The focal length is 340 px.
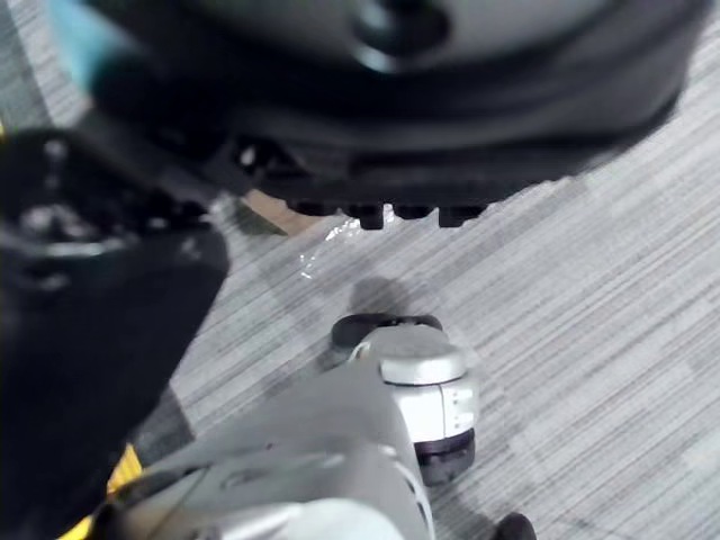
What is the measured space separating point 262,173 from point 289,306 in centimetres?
57.3

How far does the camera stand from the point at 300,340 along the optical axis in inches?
24.56

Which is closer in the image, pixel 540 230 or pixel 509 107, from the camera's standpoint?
pixel 509 107

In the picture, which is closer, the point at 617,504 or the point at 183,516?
the point at 183,516

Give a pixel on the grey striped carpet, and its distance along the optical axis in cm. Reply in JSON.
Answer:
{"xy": [585, 282], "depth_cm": 61.4}

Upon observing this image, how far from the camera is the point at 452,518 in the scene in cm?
58.7

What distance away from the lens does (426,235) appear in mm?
635

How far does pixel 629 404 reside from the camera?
592 millimetres

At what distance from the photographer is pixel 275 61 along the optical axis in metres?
0.060

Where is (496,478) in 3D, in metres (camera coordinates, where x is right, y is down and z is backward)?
(0.224, 0.347, -0.590)

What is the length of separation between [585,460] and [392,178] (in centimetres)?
71.3

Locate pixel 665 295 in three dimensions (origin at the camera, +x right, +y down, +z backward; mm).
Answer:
(532, 32, -606)

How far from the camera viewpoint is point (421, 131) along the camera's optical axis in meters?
0.069

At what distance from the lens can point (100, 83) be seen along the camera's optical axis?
6.5 cm

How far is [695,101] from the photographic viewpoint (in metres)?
0.641

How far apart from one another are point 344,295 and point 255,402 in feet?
0.816

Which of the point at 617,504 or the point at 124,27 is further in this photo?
the point at 617,504

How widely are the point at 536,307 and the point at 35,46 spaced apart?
3.912 feet
